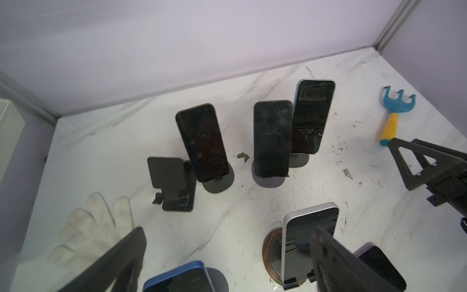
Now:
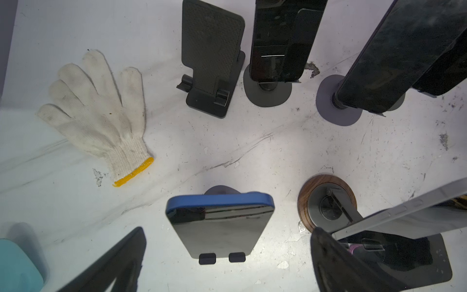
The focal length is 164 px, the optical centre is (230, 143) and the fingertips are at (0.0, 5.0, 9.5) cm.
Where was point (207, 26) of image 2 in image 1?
[162, 167]
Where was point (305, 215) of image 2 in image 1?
[271, 270]
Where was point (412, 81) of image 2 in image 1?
[287, 155]
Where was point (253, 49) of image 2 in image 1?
[193, 167]
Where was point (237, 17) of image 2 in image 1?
[177, 158]
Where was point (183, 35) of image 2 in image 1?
[150, 174]
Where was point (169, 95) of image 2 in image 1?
[150, 207]
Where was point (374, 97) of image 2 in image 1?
[274, 168]
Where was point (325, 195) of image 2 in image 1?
[280, 246]
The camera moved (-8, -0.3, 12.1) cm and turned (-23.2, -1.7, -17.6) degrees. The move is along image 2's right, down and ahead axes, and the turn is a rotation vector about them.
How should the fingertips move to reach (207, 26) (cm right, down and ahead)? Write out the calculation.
In image 1: (162, 167)
Lens distortion: small, but non-square pixels can throw off triangulation
Depth ≈ 17.4 cm
Right of the camera ≈ -2.5 cm
Down from the camera ≈ -11.7 cm
From the fingertips = (right, down, depth) - fingertips = (-2.5, -11.7, 17.4) - (0.0, 5.0, 9.5) = (-2.5, -16.7, 7.9) cm
Between the fingers? no
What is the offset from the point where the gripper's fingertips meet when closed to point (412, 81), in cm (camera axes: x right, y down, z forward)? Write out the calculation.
In image 1: (287, 155)
Lens distortion: small
Without the rotation = (287, 155) rotated by (23.2, 1.7, 17.6) degrees = (298, 106)
Shift in x = 298 - 412 = -114 px
Pixels from centre = 298 - 230 = 68 px
Depth = (focal length × move right - pixels from centre × move ahead) / shift = (164 × (-8) - 68 × 12.1) / (-114) = (-1312 - 822.8) / (-114) = -2134.8 / (-114) = 18.7 cm
Right of the camera ≈ 20.9 cm
Down from the camera ≈ -6.7 cm
From the fingertips = (right, down, depth) - fingertips = (20.9, -6.7, 18.7) - (0.0, 5.0, 9.5) = (20.9, -11.7, 9.2) cm
Between the fingers? no
